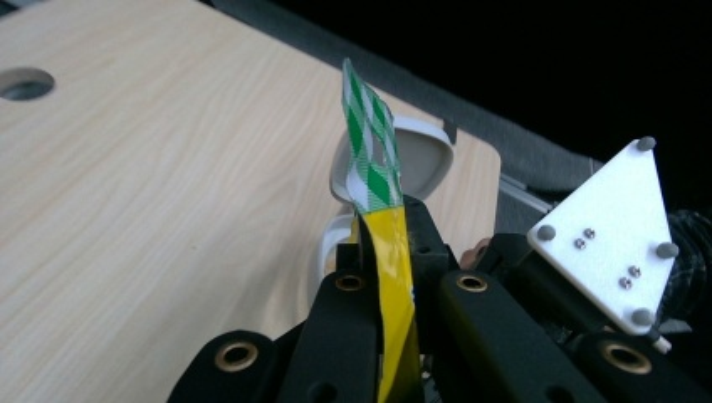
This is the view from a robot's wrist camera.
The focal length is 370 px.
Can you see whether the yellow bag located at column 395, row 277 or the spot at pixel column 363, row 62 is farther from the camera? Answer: spot at pixel column 363, row 62
